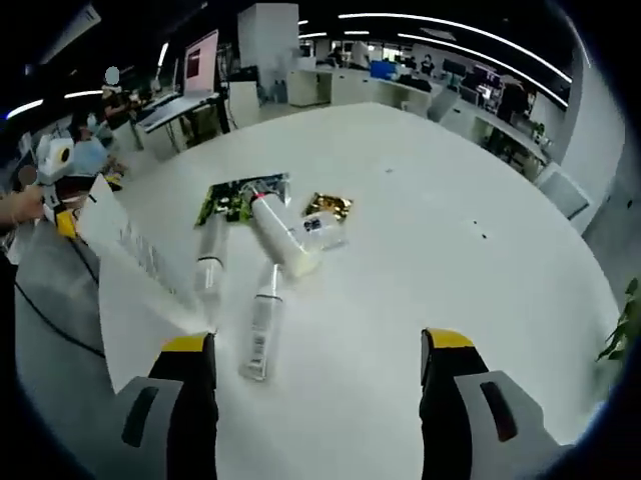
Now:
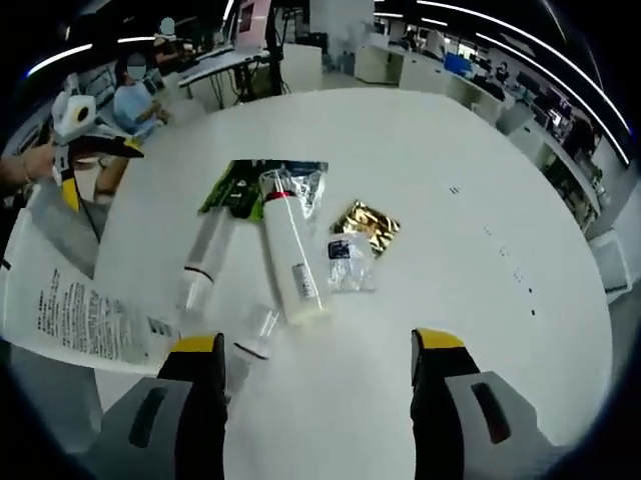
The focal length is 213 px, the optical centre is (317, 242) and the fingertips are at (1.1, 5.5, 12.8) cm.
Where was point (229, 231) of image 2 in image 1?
[226, 231]
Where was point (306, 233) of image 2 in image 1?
[288, 218]
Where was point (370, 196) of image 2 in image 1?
[325, 187]
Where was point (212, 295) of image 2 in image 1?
[224, 278]
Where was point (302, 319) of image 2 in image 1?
[301, 270]
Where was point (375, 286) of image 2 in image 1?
[345, 242]
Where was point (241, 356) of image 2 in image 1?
[264, 301]
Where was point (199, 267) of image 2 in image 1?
[212, 255]
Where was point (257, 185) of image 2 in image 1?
[238, 198]
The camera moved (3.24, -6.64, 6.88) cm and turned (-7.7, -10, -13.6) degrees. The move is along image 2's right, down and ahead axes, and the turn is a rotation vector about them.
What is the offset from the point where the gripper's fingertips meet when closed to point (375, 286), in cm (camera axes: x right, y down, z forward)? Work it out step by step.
In image 1: (345, 242)
Lens distortion: small
Without the rotation = (345, 242) rotated by (7.7, 10, 13.6) degrees = (387, 224)
Shift in y = 224 - 286 = -62 px
Pixels from centre = 224 - 242 = -18 px
Depth = (focal length * move down - pixels from centre * move ahead) / shift = (213 * (-6.64) - (-18) * 6.88) / (-62) = (-1414.32 - (-123.84)) / (-62) = -1290.48 / (-62) = 20.8 cm
Right of the camera ~ 5.9 cm
Down from the camera ~ 4.5 cm
Offset = (right, down, depth) - fingertips = (5.9, 4.5, 20.8) - (1.1, 5.5, 12.8) = (4.8, -1.0, 8.0) cm
Between the fingers? no
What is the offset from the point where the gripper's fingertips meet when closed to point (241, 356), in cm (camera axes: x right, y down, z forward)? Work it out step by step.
In image 1: (264, 301)
Lens distortion: too large to triangulate
Depth ~ 14.0 cm
Right of the camera ~ -5.8 cm
Down from the camera ~ 8.9 cm
Offset = (right, down, depth) - fingertips = (-5.8, 8.9, 14.0) - (1.1, 5.5, 12.8) = (-6.9, 3.4, 1.2) cm
Between the fingers? no
